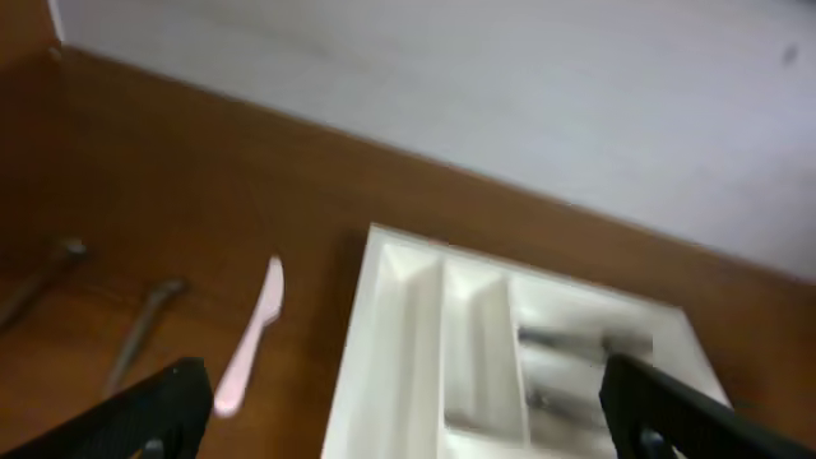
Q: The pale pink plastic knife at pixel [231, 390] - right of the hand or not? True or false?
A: False.
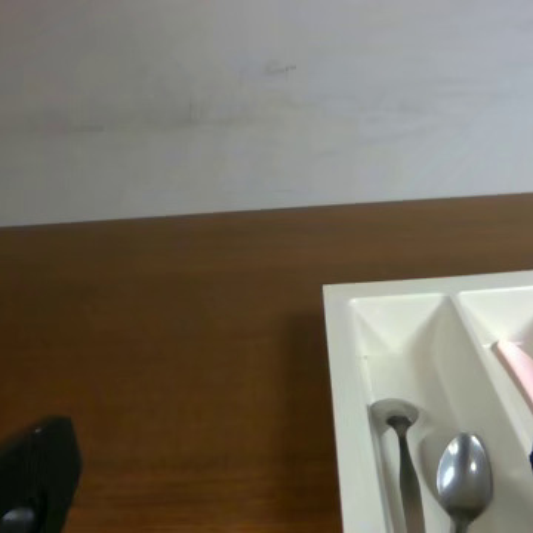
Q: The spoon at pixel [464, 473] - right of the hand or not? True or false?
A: True.
